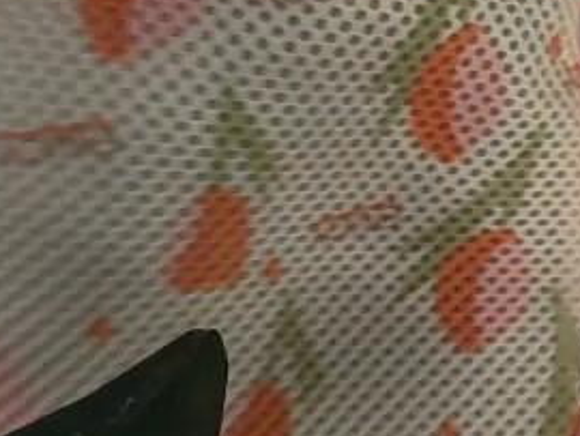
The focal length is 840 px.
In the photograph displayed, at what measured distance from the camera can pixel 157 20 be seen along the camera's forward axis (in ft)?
0.485

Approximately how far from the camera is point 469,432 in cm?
16.6

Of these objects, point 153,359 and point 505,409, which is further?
point 505,409

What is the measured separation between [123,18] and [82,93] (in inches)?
0.57

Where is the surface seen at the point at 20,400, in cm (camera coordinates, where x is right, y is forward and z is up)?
(-4.7, 15.5, -3.2)

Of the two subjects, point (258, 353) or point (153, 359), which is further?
point (258, 353)

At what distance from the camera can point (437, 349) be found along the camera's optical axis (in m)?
0.163

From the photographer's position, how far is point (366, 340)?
162 millimetres

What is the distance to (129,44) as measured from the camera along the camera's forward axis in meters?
0.148

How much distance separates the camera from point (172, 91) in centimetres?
14.9

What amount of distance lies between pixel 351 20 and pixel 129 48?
0.038 meters

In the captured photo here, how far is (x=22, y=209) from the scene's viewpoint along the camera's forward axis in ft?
0.499

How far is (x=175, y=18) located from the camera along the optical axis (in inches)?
5.81

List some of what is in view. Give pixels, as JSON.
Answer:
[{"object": "mesh", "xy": [301, 114]}]

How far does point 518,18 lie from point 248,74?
0.174 ft

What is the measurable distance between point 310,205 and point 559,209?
0.052m

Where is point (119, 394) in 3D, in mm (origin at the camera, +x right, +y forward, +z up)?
(-22, 114, -23)
